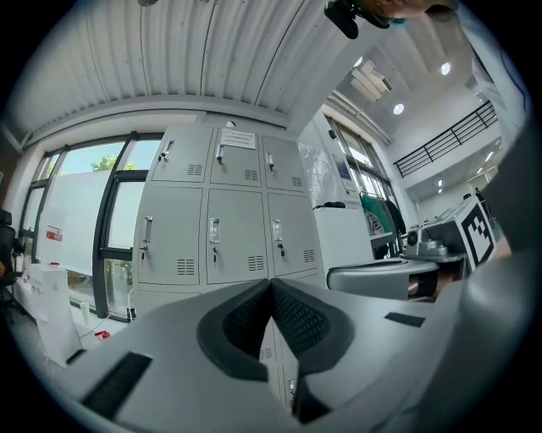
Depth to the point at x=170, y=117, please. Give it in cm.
Approximately 105.8 cm.

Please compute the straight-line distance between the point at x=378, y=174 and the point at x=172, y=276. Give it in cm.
Somewhere around 512.3 cm.

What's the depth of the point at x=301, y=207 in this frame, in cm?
71.9 cm or so.

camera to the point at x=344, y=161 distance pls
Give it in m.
About 1.994 m.

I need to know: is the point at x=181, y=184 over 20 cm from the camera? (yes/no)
Yes

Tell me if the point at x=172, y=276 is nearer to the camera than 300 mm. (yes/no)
No

